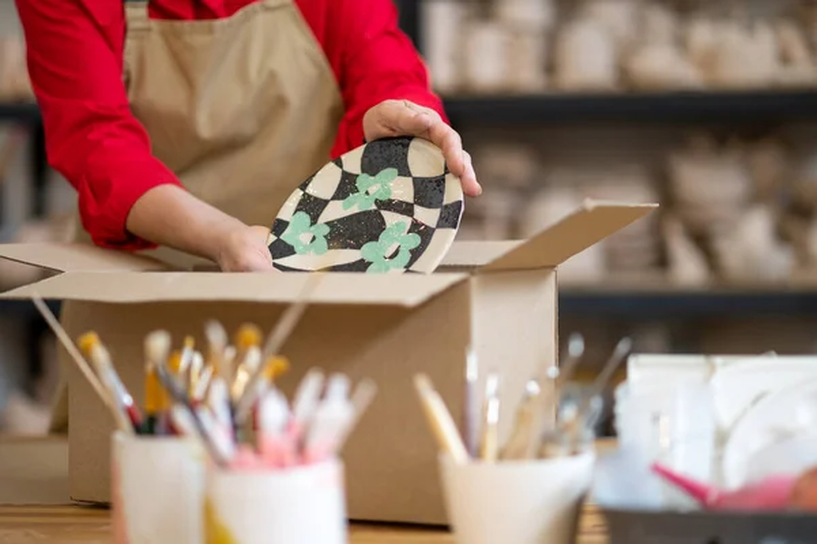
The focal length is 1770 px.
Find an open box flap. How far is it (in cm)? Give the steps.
Position in the image: (571, 235)
Opposite edges: (481, 269), (657, 205)
Span in the image = sqrt((657 - 481)^2 + (269 - 205)^2) = 187 px
True span: about 15.2 cm
Distance = focal length * true span / span in the image = 1770 * 15.2 / 187 = 143.9 cm
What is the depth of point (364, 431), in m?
1.471
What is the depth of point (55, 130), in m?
1.878
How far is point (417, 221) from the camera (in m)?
1.668
